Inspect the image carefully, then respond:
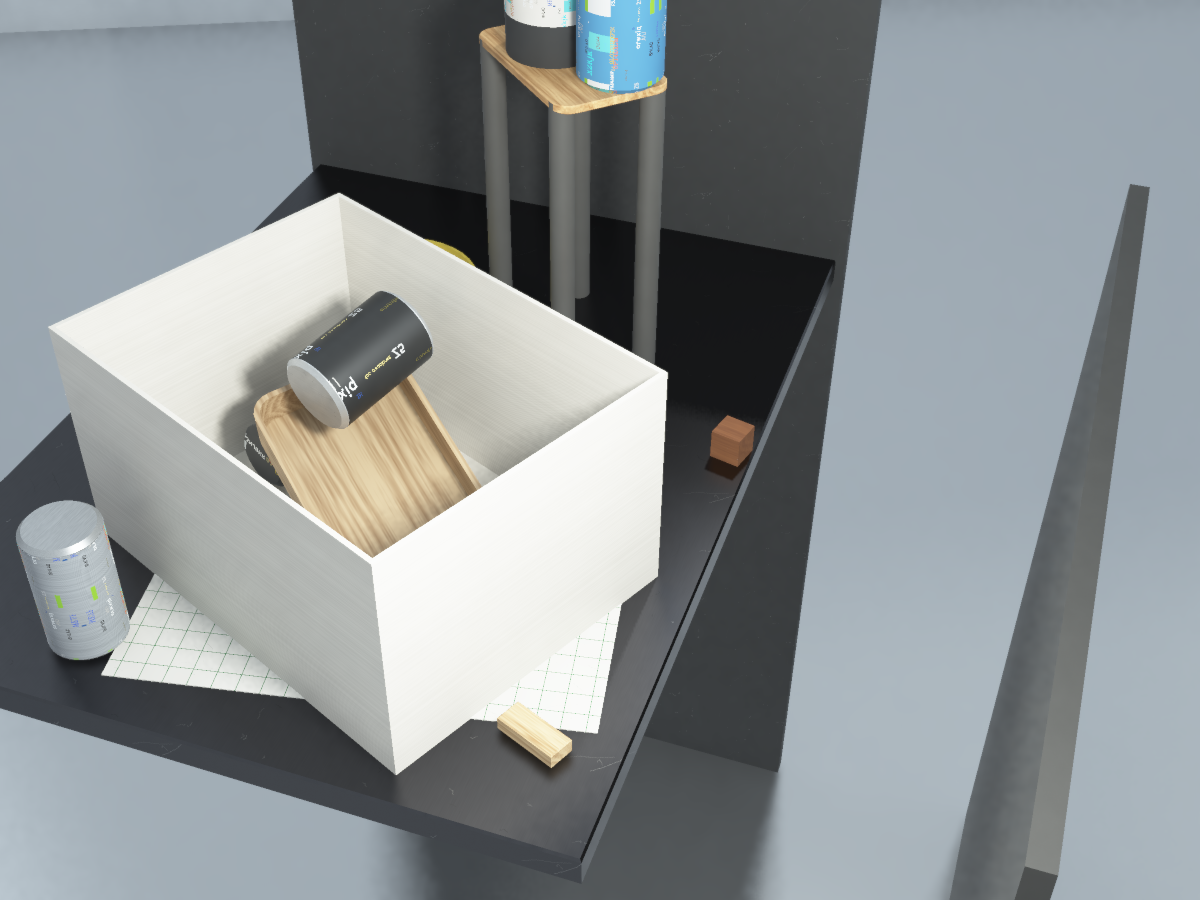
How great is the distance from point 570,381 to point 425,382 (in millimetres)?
215

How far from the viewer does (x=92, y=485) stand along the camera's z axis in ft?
4.365

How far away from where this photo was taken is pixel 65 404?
9.775ft

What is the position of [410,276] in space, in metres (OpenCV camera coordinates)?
(-0.170, -0.156, 1.373)

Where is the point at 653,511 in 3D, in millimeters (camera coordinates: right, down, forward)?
(45, 51, 1272)

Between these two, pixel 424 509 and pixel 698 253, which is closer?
pixel 424 509

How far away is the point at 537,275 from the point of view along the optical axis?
5.574 feet

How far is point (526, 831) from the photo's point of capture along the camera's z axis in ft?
3.673

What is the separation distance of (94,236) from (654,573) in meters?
2.520

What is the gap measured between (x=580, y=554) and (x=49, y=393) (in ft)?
6.873

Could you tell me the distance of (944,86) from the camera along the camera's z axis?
4.095m

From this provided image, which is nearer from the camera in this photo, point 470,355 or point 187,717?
point 187,717

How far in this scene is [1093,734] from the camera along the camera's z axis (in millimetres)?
2362

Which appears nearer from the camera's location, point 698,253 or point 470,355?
point 470,355

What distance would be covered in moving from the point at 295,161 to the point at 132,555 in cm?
255.0

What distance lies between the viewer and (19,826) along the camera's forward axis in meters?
2.208

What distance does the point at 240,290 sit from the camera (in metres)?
1.358
